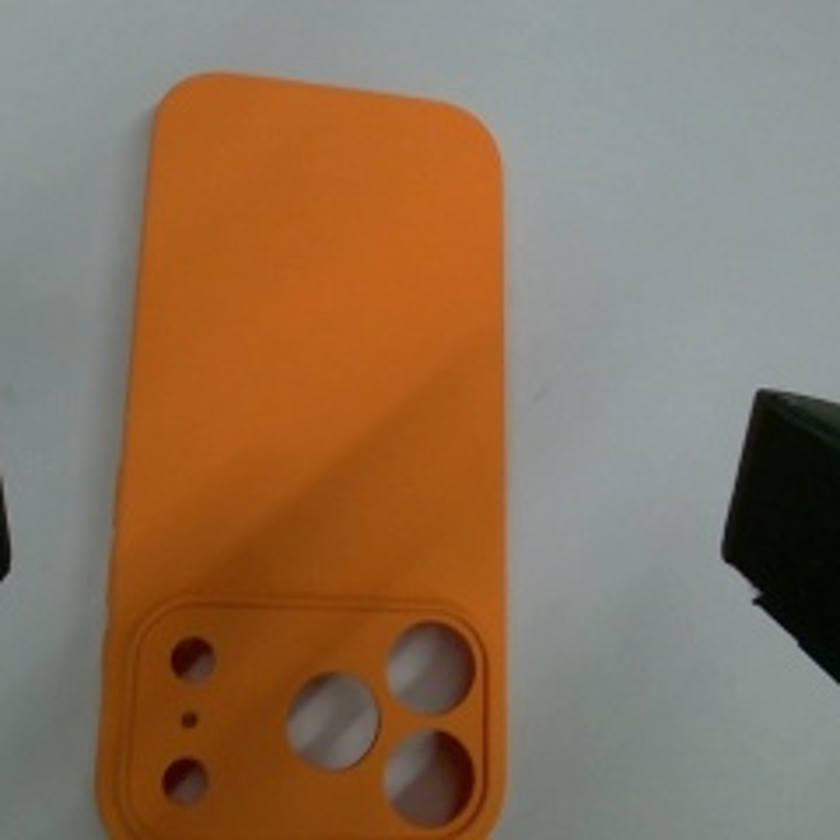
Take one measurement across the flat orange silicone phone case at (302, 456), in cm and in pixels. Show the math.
Real size ≈ 7.4 cm
Endpoints: (124, 456), (505, 456)
Size in the image = 505 - 124 = 381 px
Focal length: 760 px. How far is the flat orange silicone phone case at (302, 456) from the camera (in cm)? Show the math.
Distance from the camera = focal length * real size / size in the image = 760 * 7.4 / 381 = 14.8 cm
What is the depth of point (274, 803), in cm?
13.3
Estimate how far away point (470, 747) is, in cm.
14.0
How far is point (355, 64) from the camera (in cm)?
17.6
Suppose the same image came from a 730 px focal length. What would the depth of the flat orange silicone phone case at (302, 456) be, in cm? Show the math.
Distance from the camera = focal length * real size / size in the image = 730 * 7.4 / 381 = 14.2 cm
